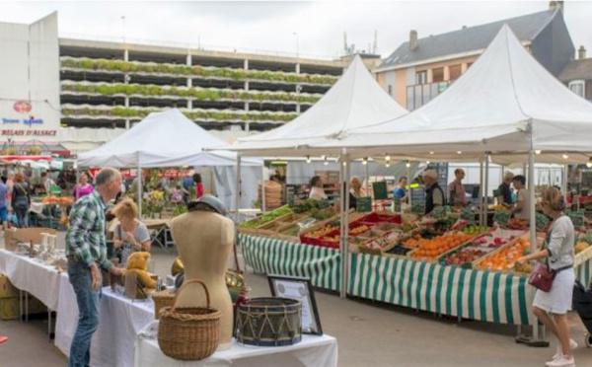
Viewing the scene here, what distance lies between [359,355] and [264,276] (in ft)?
16.6

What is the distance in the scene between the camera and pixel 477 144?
7.66 m

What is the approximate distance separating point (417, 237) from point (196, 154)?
6837 millimetres

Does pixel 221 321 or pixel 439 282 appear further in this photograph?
pixel 439 282

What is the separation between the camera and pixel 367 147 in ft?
29.7

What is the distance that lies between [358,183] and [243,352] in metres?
10.2

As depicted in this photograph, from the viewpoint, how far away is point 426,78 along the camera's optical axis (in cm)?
5378

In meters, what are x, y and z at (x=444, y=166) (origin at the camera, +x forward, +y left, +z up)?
(24.30, -5.14, 0.60)

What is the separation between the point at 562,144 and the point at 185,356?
5.23 meters

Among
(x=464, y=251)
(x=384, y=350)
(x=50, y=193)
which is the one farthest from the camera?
(x=50, y=193)

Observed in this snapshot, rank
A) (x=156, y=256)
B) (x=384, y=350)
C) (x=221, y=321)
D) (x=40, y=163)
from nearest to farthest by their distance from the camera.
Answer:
(x=221, y=321), (x=384, y=350), (x=156, y=256), (x=40, y=163)

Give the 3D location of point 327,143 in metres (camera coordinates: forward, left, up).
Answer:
(9.65, -0.43, 0.55)

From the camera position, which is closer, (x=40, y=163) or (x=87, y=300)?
(x=87, y=300)

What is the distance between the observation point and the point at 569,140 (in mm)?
7352

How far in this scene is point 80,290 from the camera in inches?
205

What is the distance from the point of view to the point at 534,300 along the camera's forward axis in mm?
6512

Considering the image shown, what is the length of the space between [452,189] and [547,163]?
2.45 meters

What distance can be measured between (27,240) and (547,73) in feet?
21.7

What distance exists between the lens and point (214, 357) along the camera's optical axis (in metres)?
3.61

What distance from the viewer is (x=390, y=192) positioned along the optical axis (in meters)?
26.4

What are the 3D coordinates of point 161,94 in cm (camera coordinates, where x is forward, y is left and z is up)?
(7875, 1512, 1003)

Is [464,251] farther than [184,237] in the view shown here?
Yes

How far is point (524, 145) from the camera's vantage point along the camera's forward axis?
7234mm
